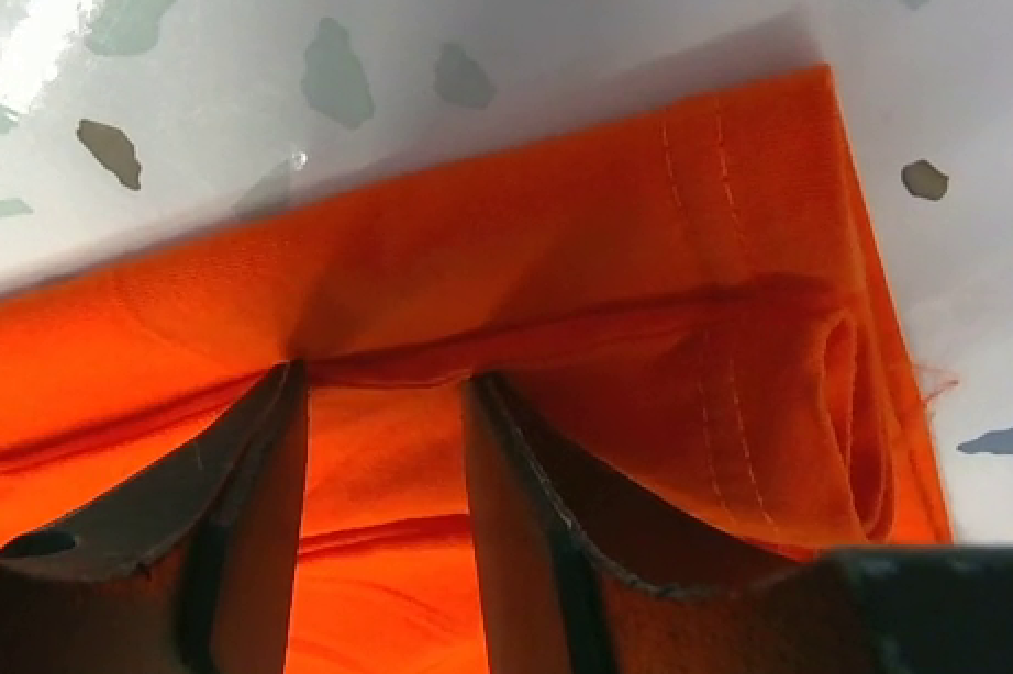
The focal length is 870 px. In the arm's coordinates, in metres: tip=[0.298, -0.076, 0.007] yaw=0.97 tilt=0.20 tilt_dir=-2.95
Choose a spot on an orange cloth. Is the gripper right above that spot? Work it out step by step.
Orange cloth: pixel (664, 273)
Where the gripper would land: (382, 381)
Error right in the image ≈ 0.041 m
Error up in the image ≈ 0.032 m
Image right, in the arm's axes = (cos(yaw), sin(yaw)) = (cos(0.97), sin(0.97)) = (0.565, 0.825)
Image up, in the arm's axes = (-sin(yaw), cos(yaw)) = (-0.825, 0.565)
Move = error right * image right + error up * image up = 0.041 * (0.565, 0.825) + 0.032 * (-0.825, 0.565) = (-0.003, 0.052) m
New position = tip + move = (0.298, -0.076) + (-0.003, 0.052) = (0.295, -0.024) m
Length of the move = sqrt((-0.003)^2 + 0.052^2) = 0.052 m
Lined up (within 0.02 m)? 0.052 >= 0.02, so no
